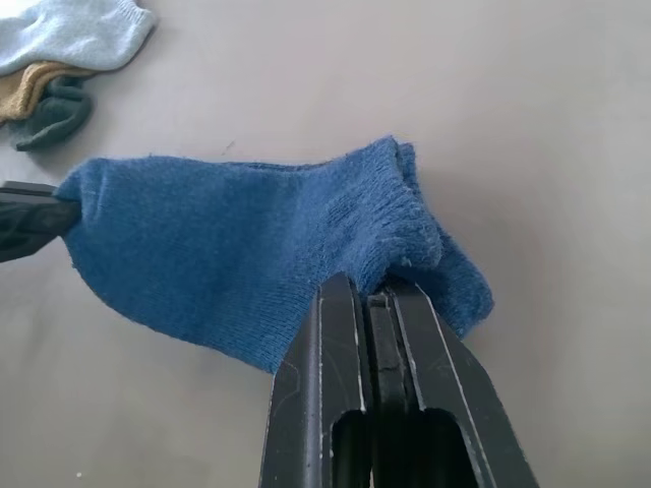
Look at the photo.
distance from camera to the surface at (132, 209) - 15.4 cm
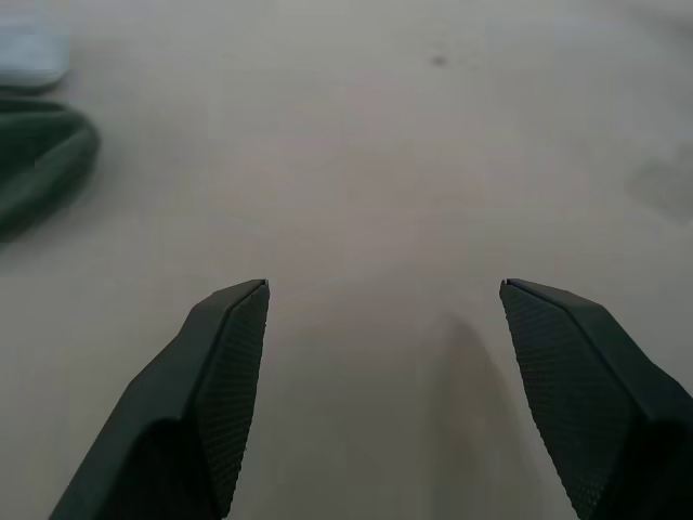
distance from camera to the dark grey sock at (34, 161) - 13.3 cm
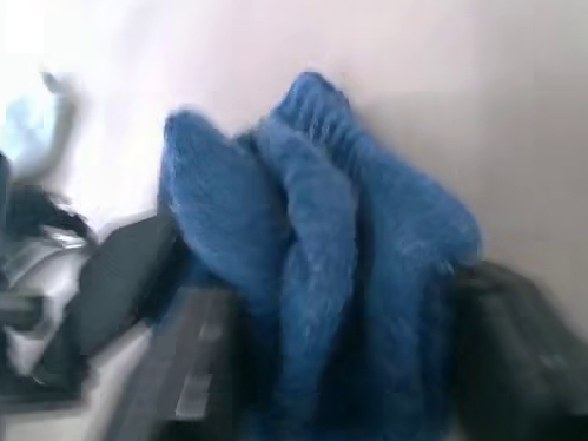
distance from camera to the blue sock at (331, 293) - 7.3 cm
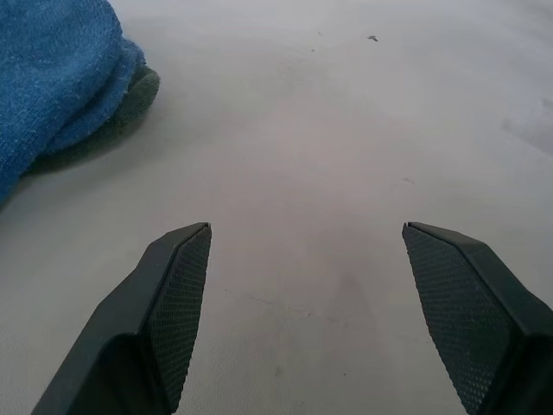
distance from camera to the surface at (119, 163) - 14.1 cm
